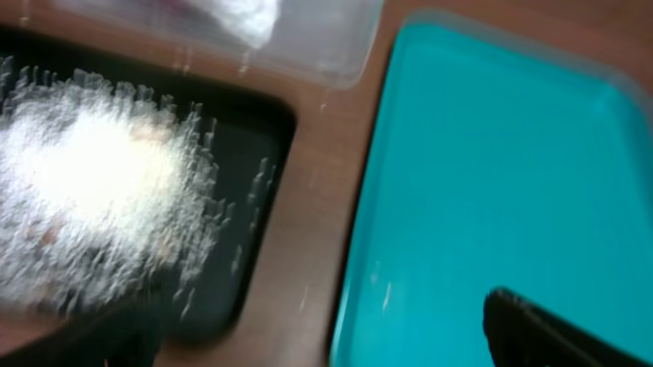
Determine if the end effector, advanced 270 mm along its pointing direction, would still be short of the black tray at column 256, row 194. No
To get my fingers lined up with the black tray at column 256, row 194, which way and how far do I move sideways (millimeters)? Digits only. Use signs: + is right. -56
